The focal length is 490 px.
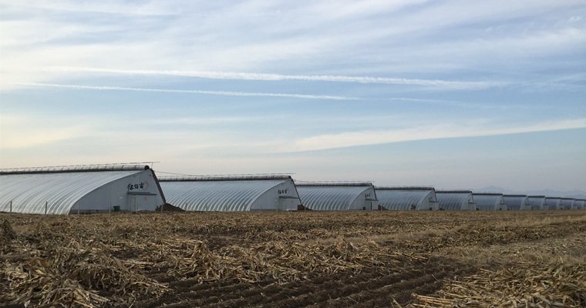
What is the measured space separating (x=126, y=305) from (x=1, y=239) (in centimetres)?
822

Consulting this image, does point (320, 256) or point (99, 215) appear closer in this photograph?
point (320, 256)

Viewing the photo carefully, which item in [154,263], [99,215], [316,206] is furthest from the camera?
[316,206]

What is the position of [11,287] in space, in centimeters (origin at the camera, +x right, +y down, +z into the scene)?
(-476, 226, 827)

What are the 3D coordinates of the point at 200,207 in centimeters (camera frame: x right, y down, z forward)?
(-978, 564, 5144)

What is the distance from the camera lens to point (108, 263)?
926cm

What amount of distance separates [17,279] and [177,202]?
45.6 meters

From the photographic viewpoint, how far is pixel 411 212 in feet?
178

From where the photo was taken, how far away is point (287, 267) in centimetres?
1116

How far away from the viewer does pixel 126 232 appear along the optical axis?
741 inches

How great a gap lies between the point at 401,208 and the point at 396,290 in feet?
221

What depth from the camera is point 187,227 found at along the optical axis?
23609 millimetres

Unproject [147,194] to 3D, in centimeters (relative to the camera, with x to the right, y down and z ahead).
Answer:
(-1314, 366, 4416)

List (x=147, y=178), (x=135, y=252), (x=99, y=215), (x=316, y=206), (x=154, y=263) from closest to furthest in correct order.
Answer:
1. (x=154, y=263)
2. (x=135, y=252)
3. (x=99, y=215)
4. (x=147, y=178)
5. (x=316, y=206)

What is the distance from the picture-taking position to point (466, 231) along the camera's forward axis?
2266 cm

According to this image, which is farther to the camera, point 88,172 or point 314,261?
point 88,172

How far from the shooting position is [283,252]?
42.4 ft

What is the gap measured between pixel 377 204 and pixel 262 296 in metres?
62.9

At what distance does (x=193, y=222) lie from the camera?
2716cm

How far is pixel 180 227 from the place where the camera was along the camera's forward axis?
23.2m

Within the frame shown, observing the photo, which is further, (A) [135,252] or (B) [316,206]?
(B) [316,206]

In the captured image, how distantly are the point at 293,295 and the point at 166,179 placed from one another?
59170 mm

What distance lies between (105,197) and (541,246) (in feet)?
108
